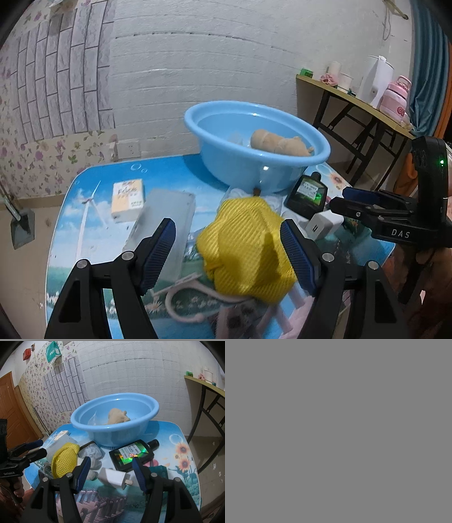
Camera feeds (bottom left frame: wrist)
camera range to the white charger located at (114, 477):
130 mm
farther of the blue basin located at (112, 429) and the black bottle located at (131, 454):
the black bottle
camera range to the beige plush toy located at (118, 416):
176 mm
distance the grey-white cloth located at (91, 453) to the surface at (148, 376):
683 mm
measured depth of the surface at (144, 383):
560 mm
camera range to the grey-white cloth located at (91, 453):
195 mm
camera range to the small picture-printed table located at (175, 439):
206 mm
